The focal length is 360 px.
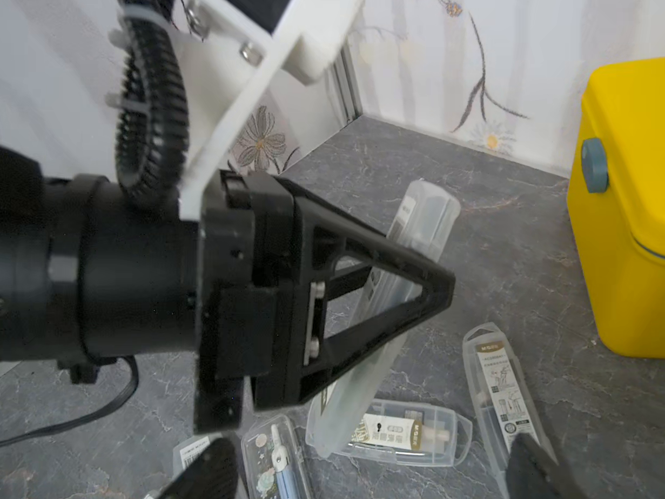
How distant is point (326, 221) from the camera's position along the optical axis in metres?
0.116

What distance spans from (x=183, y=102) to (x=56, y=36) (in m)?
0.511

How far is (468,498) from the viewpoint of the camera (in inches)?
10.55

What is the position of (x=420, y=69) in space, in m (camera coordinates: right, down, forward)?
(0.147, -0.276, 0.593)

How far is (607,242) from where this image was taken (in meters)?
0.285

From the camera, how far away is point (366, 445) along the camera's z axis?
29.9 centimetres

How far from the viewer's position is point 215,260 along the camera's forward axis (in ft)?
0.331

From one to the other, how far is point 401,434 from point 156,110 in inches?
11.09

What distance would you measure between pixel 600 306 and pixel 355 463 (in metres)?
0.252

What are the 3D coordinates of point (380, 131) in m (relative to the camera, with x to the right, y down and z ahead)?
(0.094, -0.210, 0.693)

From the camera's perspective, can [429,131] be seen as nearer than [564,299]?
No

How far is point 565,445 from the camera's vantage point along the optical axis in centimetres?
27.2

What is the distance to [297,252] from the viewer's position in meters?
0.113

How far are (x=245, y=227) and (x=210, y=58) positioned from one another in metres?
0.055

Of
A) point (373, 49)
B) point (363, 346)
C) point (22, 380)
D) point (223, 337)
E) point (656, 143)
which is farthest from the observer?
point (373, 49)

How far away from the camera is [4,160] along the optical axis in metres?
0.102

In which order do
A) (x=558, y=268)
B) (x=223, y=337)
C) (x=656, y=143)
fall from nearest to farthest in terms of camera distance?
(x=223, y=337) < (x=656, y=143) < (x=558, y=268)

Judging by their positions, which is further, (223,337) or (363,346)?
(363,346)

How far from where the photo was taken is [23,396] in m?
0.486

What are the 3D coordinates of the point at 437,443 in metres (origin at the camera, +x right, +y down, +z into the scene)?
(0.088, 0.149, 0.293)

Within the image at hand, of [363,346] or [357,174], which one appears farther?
[357,174]

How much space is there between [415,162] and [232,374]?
0.541 metres

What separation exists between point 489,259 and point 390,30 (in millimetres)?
398
